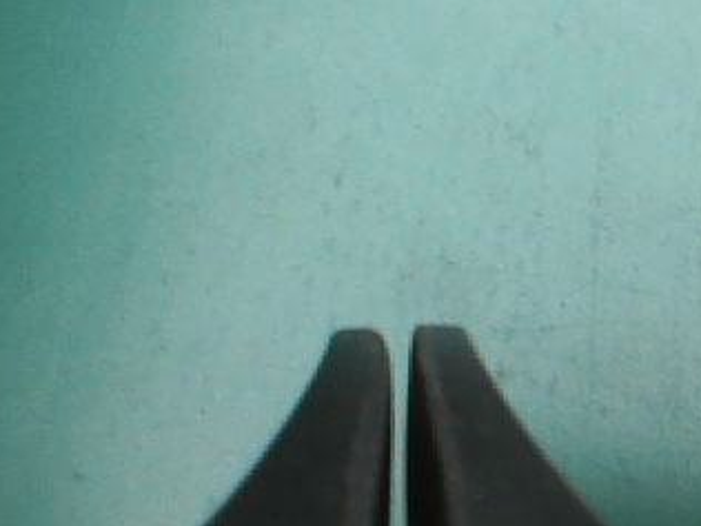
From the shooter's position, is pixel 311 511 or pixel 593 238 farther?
pixel 593 238

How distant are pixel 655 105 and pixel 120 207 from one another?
0.21 m

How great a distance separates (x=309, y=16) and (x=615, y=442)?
0.581 ft

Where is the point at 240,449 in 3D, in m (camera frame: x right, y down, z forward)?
(-0.031, 0.053, 0.326)

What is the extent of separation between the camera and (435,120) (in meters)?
0.38

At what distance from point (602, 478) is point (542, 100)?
0.13 meters

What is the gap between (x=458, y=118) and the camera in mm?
386

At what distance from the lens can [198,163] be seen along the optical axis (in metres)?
0.35

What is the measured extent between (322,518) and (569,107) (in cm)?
34.1

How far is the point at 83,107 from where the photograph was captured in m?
0.34

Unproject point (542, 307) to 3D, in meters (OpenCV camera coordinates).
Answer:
(0.065, 0.015, 0.373)

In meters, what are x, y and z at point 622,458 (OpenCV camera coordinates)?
(0.088, 0.063, 0.365)

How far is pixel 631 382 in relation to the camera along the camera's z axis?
14.77 inches

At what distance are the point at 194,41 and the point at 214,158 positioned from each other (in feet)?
0.14

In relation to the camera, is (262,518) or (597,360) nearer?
(262,518)

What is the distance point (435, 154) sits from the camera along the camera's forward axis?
378mm

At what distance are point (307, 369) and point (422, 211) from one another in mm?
68

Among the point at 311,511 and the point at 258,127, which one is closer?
the point at 311,511

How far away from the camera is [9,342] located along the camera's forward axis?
314 mm

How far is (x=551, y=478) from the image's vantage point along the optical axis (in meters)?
0.09

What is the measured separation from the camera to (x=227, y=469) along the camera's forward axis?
0.32 m
